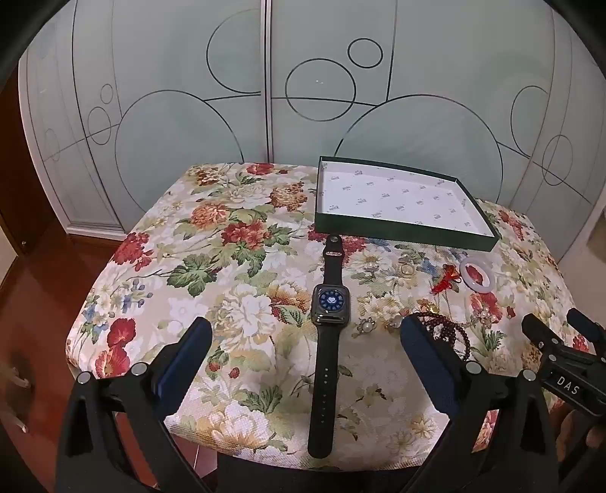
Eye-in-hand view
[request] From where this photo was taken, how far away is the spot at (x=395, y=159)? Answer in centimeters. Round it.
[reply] 49
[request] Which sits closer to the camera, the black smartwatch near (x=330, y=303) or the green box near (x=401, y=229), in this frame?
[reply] black smartwatch
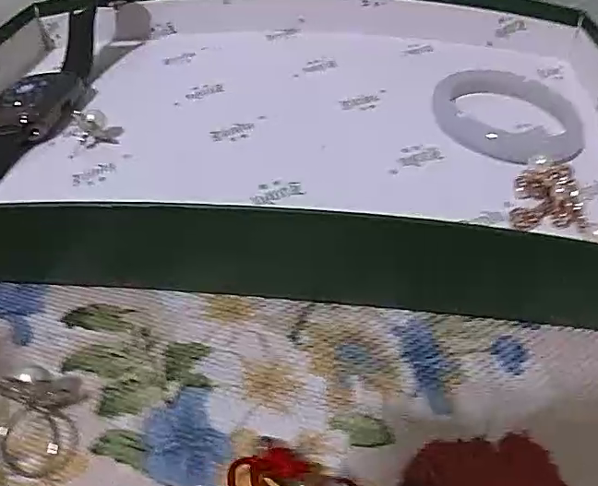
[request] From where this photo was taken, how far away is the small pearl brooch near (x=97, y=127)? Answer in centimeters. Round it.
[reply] 25
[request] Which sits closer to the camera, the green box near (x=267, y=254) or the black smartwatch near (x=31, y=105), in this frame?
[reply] green box
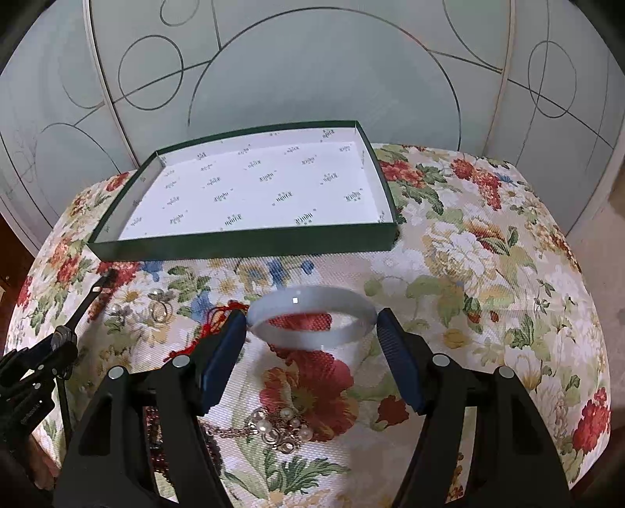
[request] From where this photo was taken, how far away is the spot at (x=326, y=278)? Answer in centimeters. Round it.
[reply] 19
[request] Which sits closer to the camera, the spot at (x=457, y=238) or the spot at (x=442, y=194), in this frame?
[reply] spot at (x=457, y=238)
